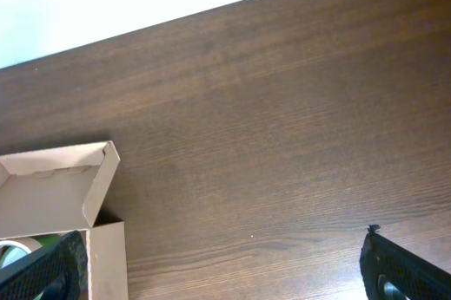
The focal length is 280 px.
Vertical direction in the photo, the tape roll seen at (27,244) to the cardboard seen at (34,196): up.
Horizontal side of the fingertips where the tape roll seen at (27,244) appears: left
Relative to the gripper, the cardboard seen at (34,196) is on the left.
